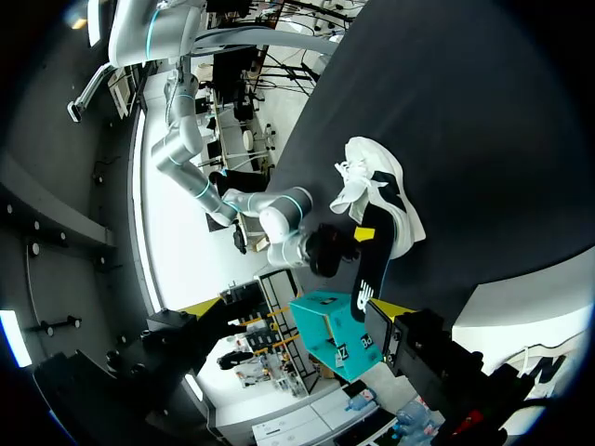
**Work out whether the spot at (324, 171) or the spot at (394, 232) is the more distant one.**
The spot at (324, 171)

**What's the depth to the spot at (403, 226)?**
~34.1 cm

**What's the depth to the spot at (290, 219)?**
~60.9 cm

**When you look at this picture and think about how far things are from the camera, which would you say is nearer, the spot at (464, 224) or the spot at (304, 121)?**
The spot at (464, 224)

